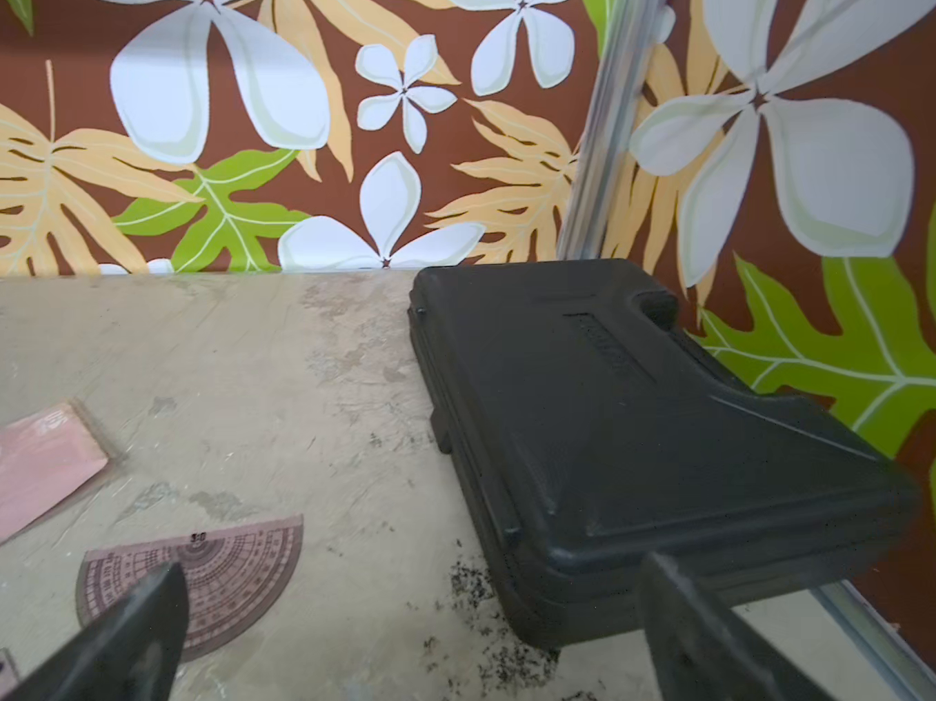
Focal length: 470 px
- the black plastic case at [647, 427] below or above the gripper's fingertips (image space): above
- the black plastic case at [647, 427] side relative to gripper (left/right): right
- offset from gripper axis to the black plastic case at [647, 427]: right by 11.1 centimeters / down by 5.2 centimeters
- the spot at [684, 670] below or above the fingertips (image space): below
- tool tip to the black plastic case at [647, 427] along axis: 11.5 centimeters
